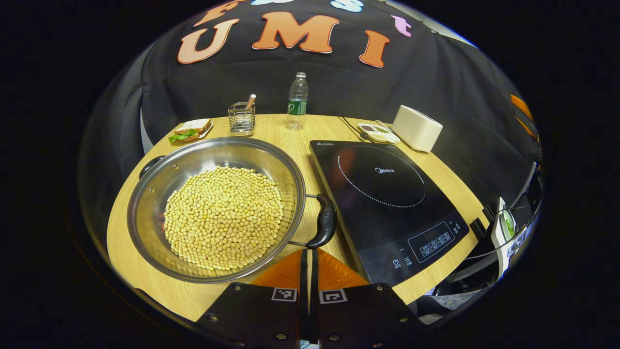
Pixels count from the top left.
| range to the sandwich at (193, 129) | 35.3 cm |
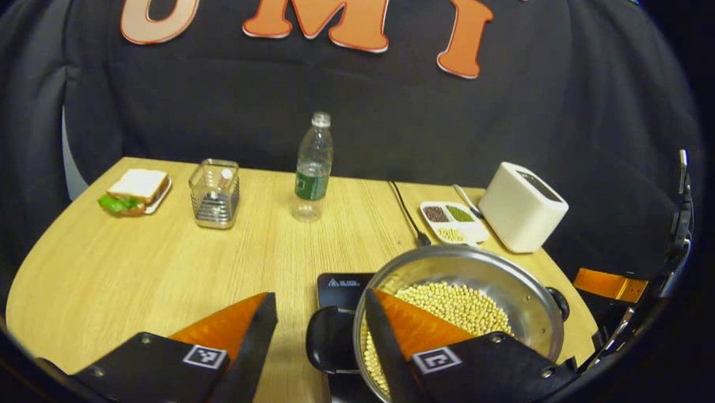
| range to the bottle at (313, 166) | 41.9 cm |
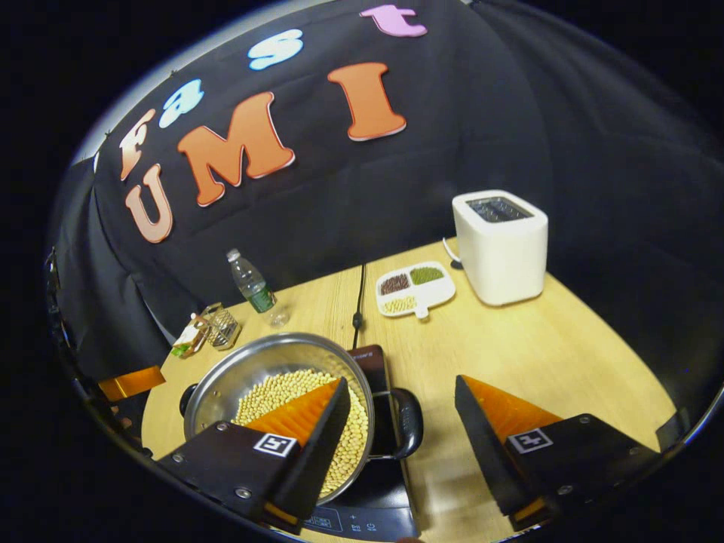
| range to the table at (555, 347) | 23.2 cm |
